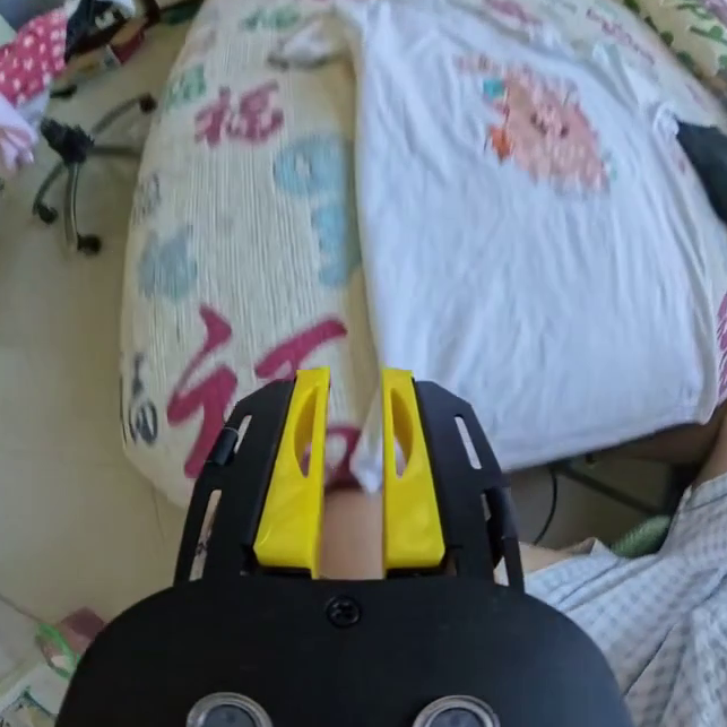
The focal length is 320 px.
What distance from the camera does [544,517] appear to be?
2.949 feet

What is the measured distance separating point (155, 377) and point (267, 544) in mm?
292

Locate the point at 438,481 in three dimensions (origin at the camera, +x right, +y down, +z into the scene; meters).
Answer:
(0.019, 0.030, 0.077)

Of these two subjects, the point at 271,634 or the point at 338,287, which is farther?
the point at 338,287

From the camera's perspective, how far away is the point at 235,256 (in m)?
0.291

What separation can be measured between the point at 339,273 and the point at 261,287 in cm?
7.7

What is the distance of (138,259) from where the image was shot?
0.976ft

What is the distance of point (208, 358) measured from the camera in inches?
11.04

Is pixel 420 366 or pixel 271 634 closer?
pixel 271 634

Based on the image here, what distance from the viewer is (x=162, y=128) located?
312mm

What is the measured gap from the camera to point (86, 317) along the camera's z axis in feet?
2.522

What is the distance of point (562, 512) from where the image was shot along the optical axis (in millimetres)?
894

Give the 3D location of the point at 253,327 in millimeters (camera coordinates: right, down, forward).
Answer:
(-102, -34, 285)

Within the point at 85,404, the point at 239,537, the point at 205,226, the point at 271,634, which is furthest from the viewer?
the point at 85,404

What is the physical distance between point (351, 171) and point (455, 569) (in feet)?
1.160

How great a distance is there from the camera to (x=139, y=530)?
76.2 centimetres

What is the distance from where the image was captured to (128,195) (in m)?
0.784

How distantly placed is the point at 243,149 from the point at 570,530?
52.93 inches

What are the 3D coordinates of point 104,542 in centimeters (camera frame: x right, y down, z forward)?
(-85.3, 59.5, 73.3)

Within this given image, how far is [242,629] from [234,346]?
0.268 metres

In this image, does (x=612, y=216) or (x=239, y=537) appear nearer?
(x=239, y=537)

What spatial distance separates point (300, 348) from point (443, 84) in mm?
393

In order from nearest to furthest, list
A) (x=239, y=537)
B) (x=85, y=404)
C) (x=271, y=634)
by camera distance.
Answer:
(x=271, y=634)
(x=239, y=537)
(x=85, y=404)
